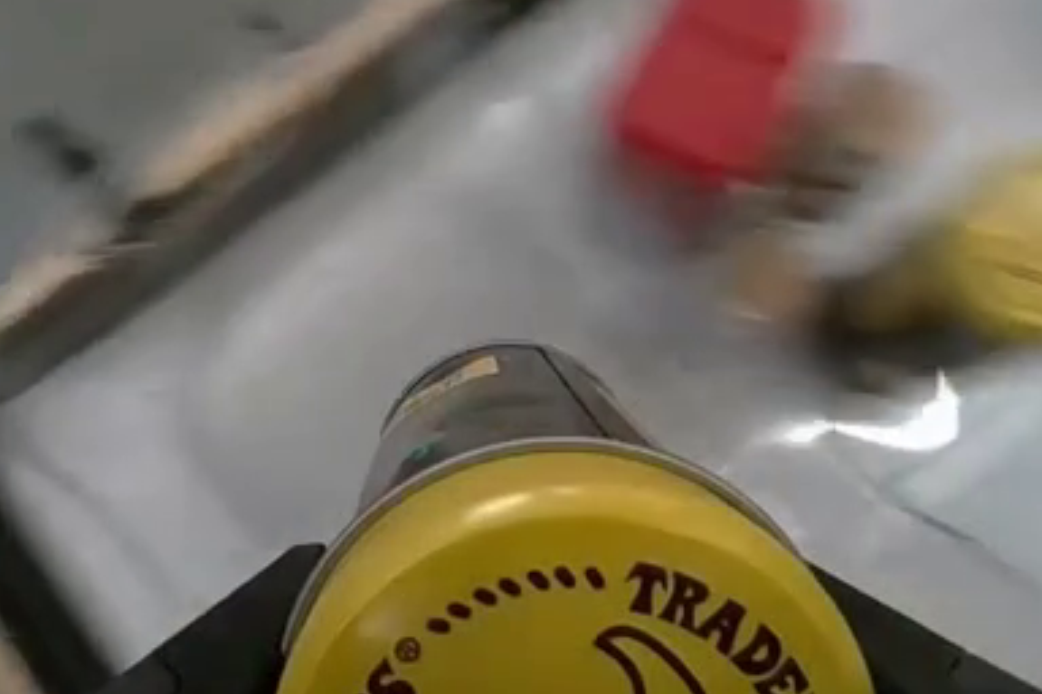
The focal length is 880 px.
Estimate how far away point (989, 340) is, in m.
0.218
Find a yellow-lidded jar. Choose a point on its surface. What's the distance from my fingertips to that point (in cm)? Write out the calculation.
Where the fingertips would meet: at (532, 592), depth ≈ 11.0 cm
Yellow-lidded jar: at (573, 681), depth ≈ 6.6 cm
Ahead = object depth - fingertip depth = 6.6 - 11.0 = -4.4 cm
Right of the fingertips ≈ -0.1 cm
Down from the fingertips ≈ -0.1 cm
Straight-line distance = sqrt(ahead^2 + right^2 + down^2) = sqrt((-4.4)^2 + (-0.1)^2 + (-0.1)^2) = 4.4 cm
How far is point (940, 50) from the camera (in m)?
0.319
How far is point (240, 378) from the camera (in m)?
0.335
